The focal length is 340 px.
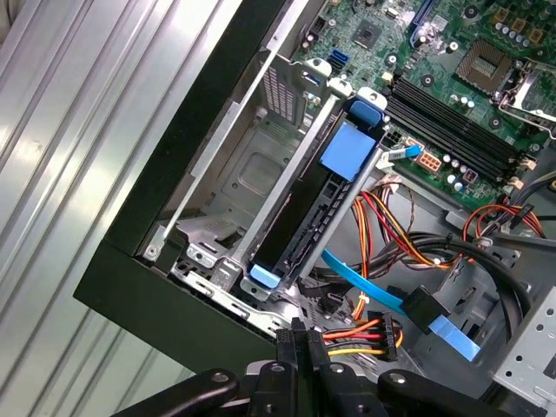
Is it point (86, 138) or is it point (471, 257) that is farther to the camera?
point (86, 138)

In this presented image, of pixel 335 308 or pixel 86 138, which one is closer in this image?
pixel 335 308

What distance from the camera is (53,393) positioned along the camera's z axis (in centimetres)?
36.3

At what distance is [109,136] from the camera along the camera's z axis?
13.83 inches

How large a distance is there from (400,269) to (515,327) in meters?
0.131

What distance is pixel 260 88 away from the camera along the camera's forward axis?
0.271 metres

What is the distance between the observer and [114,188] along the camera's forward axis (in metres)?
0.354

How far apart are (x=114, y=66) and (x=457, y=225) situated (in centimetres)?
37.7

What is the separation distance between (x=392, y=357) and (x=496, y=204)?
209mm

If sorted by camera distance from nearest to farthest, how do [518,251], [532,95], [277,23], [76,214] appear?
[277,23] → [518,251] → [532,95] → [76,214]

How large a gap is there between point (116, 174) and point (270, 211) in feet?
0.752

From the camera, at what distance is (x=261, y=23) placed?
17.1 centimetres

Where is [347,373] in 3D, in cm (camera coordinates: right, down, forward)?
(2.2, 5.0, 10.8)

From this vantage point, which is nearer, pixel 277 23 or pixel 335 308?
pixel 277 23

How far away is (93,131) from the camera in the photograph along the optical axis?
351mm

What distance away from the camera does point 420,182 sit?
0.331 meters

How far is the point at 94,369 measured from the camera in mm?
362

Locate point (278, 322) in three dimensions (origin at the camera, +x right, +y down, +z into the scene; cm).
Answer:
(0.0, 5.8, 18.2)

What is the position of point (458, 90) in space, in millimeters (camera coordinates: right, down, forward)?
(170, -116, 321)

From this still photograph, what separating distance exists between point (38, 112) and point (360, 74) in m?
0.327

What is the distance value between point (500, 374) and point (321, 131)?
16.5 centimetres

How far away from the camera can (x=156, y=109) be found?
1.145 feet

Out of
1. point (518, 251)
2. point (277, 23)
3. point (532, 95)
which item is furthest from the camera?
point (532, 95)
